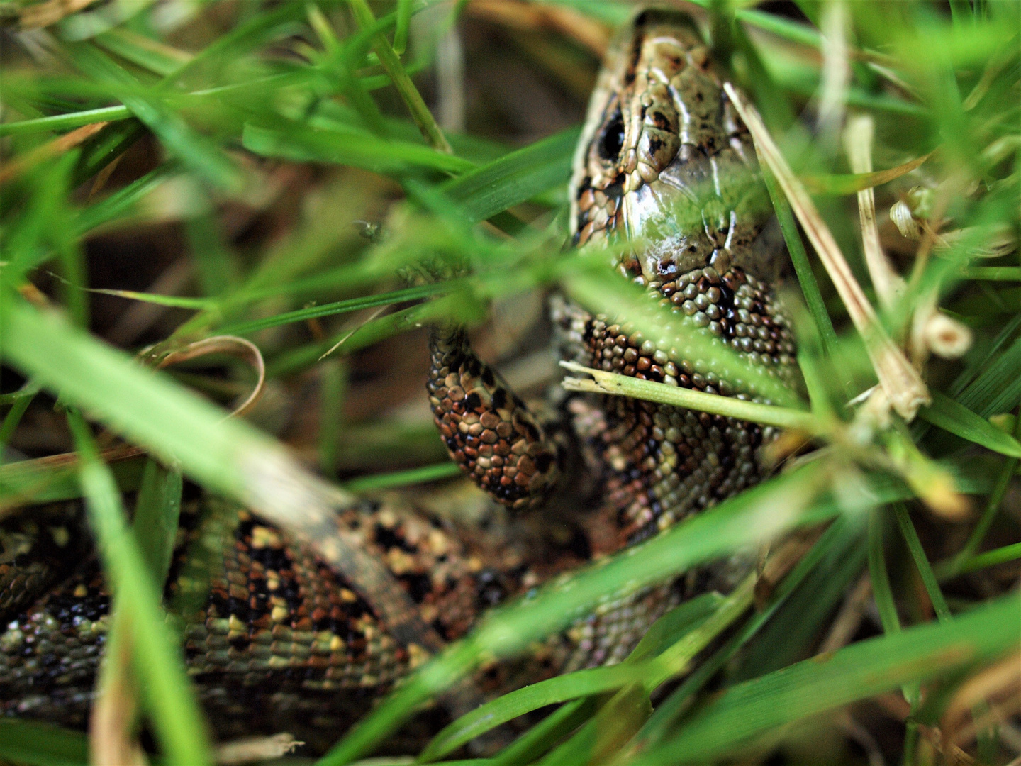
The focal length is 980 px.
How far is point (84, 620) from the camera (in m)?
0.05
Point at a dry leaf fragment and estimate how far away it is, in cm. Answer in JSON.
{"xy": [839, 273], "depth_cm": 4.5}
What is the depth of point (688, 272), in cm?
5.0
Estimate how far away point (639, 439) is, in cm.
5.3
